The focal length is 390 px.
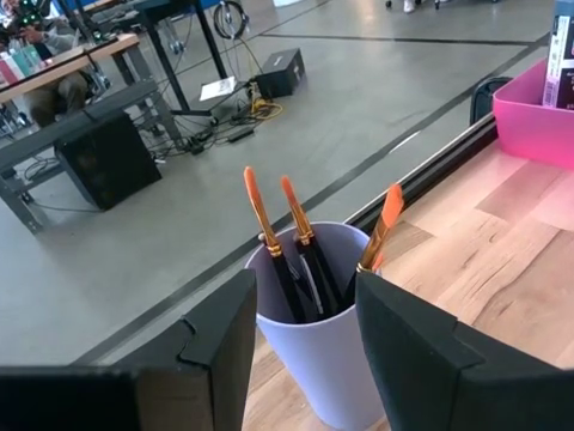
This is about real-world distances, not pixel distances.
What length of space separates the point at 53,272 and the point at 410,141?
206.9 centimetres

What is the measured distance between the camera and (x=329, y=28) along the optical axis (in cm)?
425.6

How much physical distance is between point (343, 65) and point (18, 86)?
2.364m

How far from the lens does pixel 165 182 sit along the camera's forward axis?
2.522 metres

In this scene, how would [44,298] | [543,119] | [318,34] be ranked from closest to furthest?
[543,119] < [44,298] < [318,34]

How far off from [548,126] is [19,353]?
202.3cm

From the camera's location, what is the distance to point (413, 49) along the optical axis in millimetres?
3130

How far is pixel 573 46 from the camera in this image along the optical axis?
1.354 ft

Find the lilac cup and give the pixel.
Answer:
(317, 314)

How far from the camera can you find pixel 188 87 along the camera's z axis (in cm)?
351.2

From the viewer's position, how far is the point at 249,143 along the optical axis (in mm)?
2633

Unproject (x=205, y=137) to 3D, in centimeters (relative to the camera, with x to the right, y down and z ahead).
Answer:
(-60.8, -57.9, 284.8)

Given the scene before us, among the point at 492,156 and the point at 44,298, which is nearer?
the point at 492,156

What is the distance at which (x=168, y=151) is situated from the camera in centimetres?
280.4

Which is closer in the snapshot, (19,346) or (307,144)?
(19,346)

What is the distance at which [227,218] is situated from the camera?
2.018 meters

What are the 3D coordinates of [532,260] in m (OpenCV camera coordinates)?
(0.206, 0.038, 0.331)

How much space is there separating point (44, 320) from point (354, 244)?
1999mm
